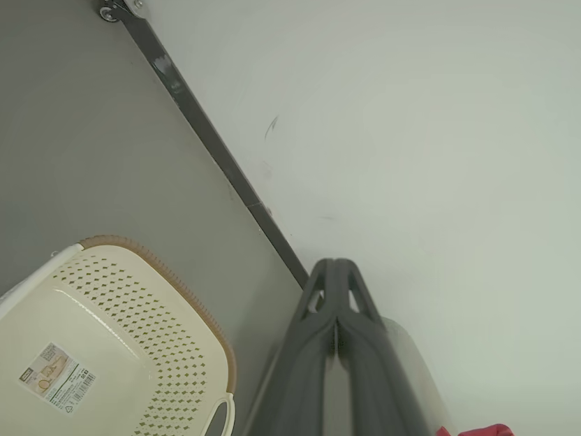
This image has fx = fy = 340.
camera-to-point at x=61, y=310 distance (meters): 0.505
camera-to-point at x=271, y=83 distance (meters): 0.777
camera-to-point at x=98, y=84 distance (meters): 0.684
